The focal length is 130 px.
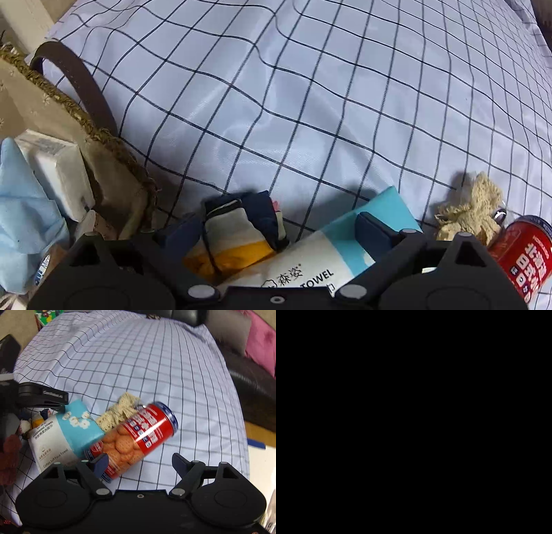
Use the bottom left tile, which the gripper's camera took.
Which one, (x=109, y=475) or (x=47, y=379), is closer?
(x=109, y=475)

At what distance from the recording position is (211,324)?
0.593 meters

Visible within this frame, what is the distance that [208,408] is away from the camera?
0.951ft

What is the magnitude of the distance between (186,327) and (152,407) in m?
0.766

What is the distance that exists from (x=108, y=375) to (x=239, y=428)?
386 millimetres

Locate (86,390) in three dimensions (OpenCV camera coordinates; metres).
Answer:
(-0.135, -0.082, 0.291)

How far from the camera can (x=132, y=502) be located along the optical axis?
51 millimetres

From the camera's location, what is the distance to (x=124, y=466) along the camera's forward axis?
0.184 meters

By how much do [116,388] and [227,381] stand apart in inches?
17.12

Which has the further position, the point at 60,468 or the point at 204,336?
the point at 204,336

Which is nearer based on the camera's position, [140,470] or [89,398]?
[140,470]

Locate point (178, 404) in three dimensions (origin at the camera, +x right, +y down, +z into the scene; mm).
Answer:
(85, -45, 289)

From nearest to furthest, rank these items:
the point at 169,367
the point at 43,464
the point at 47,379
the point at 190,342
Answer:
the point at 43,464 → the point at 47,379 → the point at 169,367 → the point at 190,342

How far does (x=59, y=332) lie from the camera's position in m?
0.417

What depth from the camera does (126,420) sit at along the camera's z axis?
0.685ft

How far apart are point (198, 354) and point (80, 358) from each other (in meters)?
0.435

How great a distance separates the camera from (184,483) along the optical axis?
2.51 inches

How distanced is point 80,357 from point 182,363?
32.4cm

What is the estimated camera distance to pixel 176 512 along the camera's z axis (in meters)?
0.044

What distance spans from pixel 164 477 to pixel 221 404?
0.250 metres

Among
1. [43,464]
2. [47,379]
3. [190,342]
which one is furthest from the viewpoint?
[190,342]

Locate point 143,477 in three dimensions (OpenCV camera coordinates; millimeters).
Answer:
(3, 98, 222)

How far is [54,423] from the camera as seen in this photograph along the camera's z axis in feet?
0.650
